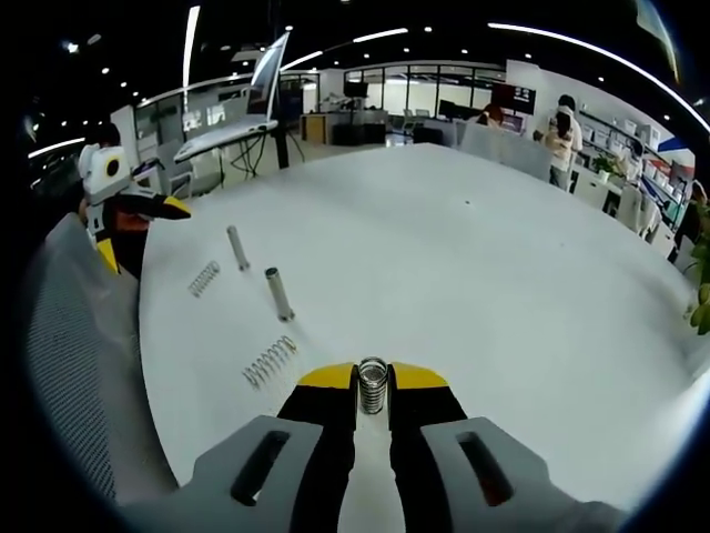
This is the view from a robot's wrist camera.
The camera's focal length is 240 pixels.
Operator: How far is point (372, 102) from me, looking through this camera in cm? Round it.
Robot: 479
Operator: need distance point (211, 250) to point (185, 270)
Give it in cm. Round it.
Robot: 5
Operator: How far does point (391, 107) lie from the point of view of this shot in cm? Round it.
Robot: 473
